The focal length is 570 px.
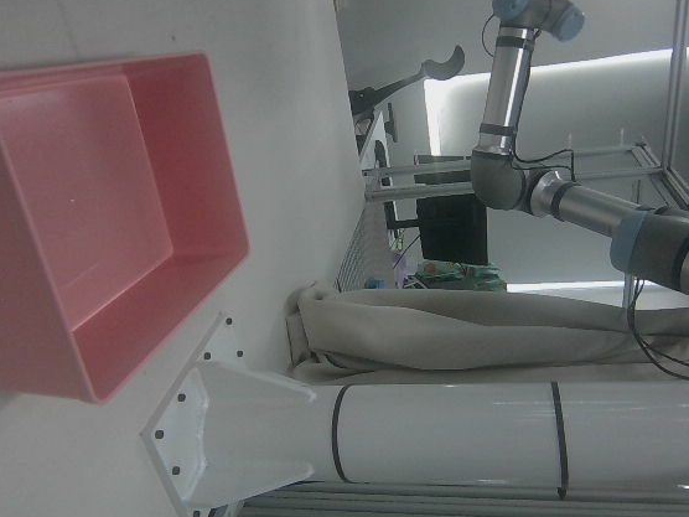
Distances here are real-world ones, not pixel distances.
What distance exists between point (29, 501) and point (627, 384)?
63.0 centimetres

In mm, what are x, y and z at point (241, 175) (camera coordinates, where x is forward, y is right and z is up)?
(953, -171, 138)

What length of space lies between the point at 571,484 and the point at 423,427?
177 millimetres

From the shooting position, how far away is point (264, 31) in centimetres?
110.1

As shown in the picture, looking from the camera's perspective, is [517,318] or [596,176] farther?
[596,176]

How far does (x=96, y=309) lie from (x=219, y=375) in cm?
20.7

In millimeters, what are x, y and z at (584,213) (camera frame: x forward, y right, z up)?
(1252, 529, 98)

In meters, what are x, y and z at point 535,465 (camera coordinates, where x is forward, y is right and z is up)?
(0.637, 0.216, -0.233)

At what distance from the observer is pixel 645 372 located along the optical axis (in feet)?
3.269

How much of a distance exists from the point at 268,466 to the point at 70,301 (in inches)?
12.61

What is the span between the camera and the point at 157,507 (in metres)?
0.668

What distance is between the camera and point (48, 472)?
51.2 centimetres

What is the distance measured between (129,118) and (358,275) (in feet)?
3.803

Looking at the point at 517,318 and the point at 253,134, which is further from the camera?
the point at 517,318

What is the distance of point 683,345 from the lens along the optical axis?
995 millimetres

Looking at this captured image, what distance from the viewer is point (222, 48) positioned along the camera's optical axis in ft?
2.995

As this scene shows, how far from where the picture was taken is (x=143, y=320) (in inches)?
22.03

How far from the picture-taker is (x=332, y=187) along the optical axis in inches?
59.51

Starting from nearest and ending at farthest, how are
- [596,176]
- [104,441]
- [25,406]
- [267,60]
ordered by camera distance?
[25,406] < [104,441] < [267,60] < [596,176]

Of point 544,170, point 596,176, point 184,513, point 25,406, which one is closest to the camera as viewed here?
point 25,406

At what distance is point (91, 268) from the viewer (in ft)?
1.911

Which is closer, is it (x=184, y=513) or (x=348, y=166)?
(x=184, y=513)

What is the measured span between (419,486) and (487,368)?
0.322 meters
